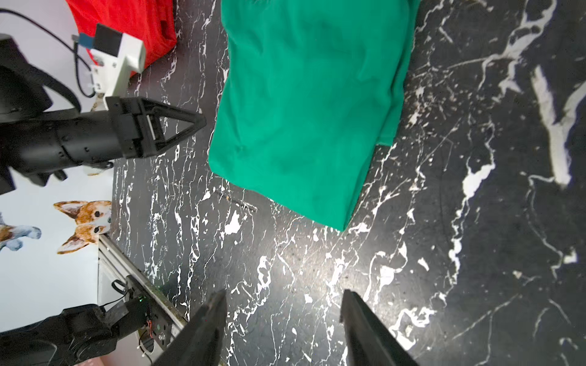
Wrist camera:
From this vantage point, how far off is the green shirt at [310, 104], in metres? It's 0.221 m away.
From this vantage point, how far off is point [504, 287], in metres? It's 0.163 m away.
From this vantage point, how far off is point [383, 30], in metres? It's 0.186 m away.
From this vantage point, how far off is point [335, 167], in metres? It's 0.222 m away.
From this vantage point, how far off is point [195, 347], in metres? It's 0.063 m away.
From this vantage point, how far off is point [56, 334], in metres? It's 0.321 m away.
